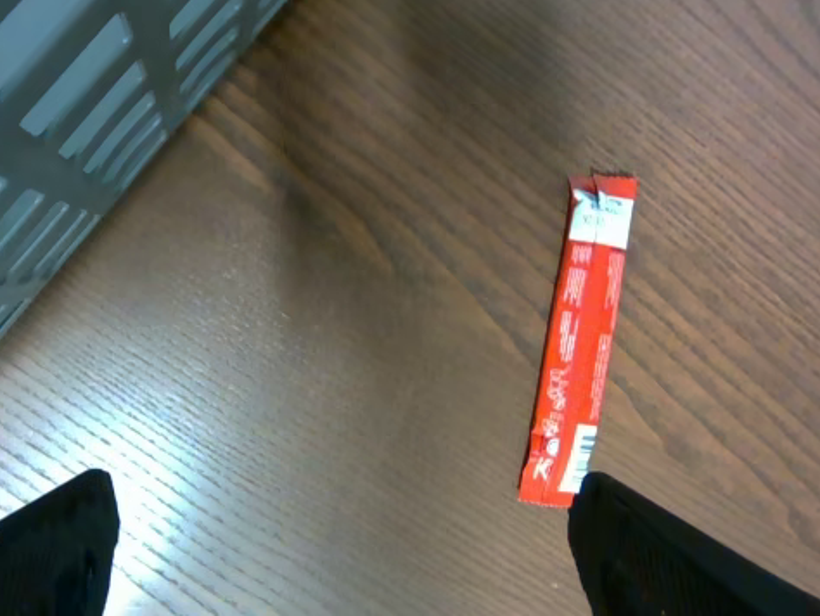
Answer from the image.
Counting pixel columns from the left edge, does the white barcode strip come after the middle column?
Yes
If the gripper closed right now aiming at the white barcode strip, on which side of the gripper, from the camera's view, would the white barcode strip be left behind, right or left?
Right
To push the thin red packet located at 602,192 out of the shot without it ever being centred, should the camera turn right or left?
Left
